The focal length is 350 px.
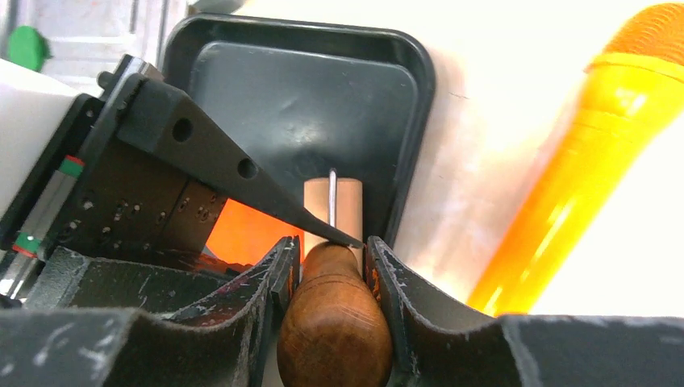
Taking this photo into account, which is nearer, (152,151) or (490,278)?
(152,151)

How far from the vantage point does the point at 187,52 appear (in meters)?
0.308

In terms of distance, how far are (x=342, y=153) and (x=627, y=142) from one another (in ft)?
0.554

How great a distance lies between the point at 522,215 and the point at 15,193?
0.215m

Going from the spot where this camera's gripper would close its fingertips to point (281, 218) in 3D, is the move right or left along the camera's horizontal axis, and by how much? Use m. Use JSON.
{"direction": "left", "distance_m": 0.022}

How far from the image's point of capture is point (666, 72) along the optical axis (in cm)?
15.1

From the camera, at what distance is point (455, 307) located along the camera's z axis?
0.255 ft

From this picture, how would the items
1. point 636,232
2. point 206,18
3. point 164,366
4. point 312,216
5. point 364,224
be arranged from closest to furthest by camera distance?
1. point 164,366
2. point 312,216
3. point 636,232
4. point 364,224
5. point 206,18

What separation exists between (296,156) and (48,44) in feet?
1.220

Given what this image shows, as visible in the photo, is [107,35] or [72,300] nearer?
[72,300]

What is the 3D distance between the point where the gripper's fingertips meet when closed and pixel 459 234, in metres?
0.116

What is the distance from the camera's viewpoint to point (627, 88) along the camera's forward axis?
0.529 ft

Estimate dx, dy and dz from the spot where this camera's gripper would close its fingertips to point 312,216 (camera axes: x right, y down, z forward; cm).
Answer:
(-1.0, -1.1, 1.2)

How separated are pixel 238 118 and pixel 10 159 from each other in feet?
0.720

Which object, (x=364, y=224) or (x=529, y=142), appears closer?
(x=529, y=142)

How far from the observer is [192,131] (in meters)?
0.112

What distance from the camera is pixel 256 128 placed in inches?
11.59

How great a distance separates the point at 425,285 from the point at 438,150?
0.160 meters

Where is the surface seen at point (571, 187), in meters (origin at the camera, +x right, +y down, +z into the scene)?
(0.118, -0.004, 0.178)

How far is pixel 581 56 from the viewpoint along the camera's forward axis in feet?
0.666

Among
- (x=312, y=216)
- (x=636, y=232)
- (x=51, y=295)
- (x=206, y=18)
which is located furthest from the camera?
(x=206, y=18)

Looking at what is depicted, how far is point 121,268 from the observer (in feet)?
0.348

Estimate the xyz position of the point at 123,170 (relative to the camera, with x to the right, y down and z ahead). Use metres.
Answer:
(-0.069, -0.008, 0.109)

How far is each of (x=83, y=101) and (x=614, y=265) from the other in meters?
0.260

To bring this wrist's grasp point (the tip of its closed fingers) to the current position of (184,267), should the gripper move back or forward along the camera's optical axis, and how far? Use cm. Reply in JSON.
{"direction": "back", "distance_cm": 1.9}

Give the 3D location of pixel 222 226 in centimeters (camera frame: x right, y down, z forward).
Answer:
(-10.5, 2.6, 30.4)

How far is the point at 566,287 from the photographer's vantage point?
207 millimetres
